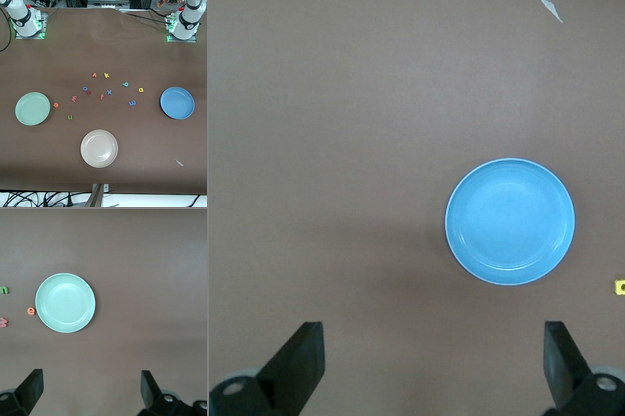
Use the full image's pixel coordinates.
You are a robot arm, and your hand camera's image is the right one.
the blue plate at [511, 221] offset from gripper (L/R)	right by 9 centimeters
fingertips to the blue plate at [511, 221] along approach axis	43 centimeters
